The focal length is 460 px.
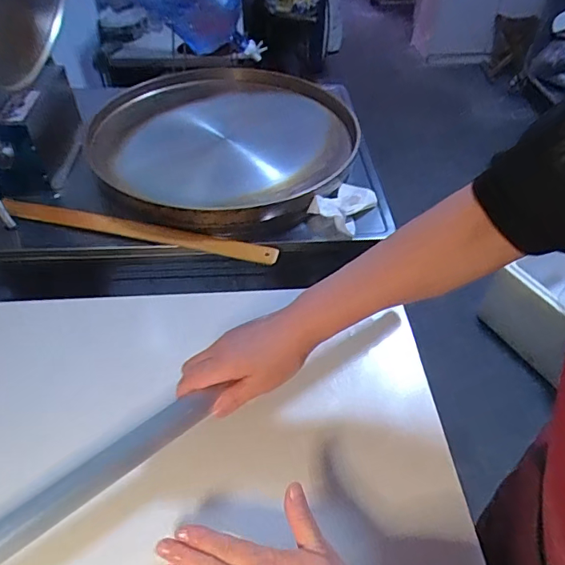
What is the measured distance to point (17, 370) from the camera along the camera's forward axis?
2.006ft

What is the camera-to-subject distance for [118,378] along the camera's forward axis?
2.179ft

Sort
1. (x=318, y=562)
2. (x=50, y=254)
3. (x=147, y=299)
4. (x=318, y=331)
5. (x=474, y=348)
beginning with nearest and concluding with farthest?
(x=318, y=562), (x=318, y=331), (x=147, y=299), (x=50, y=254), (x=474, y=348)

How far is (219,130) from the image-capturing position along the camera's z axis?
105.9 centimetres

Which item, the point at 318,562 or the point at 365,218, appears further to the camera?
the point at 365,218

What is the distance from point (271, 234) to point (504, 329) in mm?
1126

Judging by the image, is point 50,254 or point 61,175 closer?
point 50,254

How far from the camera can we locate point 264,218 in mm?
851

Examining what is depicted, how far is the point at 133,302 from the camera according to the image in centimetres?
63.0

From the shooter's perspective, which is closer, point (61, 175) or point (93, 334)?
point (93, 334)

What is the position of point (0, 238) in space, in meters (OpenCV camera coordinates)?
(-0.508, -0.080, 0.831)

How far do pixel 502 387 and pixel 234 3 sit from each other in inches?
62.67

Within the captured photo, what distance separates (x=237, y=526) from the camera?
1.422 ft

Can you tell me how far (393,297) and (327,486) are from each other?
7.87 inches

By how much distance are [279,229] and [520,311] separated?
113.5 centimetres

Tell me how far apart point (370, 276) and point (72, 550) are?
374mm

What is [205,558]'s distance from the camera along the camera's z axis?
390mm

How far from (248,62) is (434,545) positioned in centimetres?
178.7

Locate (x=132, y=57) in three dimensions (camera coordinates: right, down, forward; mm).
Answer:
(-542, -814, 1667)

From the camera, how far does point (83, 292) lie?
2.882 feet

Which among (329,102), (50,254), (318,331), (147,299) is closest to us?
(318,331)

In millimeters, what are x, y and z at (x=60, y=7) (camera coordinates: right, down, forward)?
(-789, -976, 1639)

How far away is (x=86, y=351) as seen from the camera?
0.642 meters
